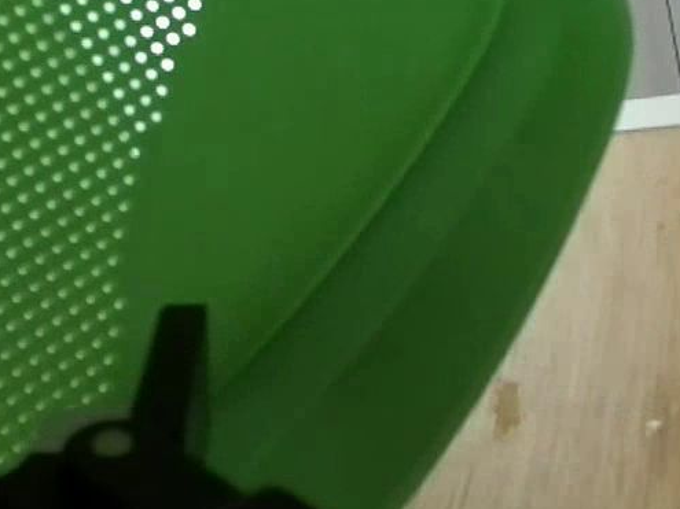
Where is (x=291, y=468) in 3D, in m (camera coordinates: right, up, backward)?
(-0.008, -0.035, -0.167)

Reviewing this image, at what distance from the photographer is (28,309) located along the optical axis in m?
0.156

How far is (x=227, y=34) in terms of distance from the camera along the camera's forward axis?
164 mm

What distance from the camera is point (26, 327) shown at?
156 millimetres

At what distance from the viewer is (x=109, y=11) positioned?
15.7 cm

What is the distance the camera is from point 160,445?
0.112 meters

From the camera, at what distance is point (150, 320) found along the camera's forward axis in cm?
16.4

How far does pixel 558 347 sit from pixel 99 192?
5.52 inches

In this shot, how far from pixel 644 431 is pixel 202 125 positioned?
127 mm

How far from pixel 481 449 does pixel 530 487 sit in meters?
0.016

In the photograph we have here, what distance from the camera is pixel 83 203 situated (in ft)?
0.519

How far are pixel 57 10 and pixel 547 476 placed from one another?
14.5 cm

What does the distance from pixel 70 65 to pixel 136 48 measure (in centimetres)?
1.1

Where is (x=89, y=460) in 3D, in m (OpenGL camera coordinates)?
(-0.027, -0.022, -0.110)

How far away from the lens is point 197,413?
0.437 ft

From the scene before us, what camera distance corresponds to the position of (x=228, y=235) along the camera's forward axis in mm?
167

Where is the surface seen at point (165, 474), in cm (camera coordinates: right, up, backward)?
(-1.8, -2.3, -10.6)
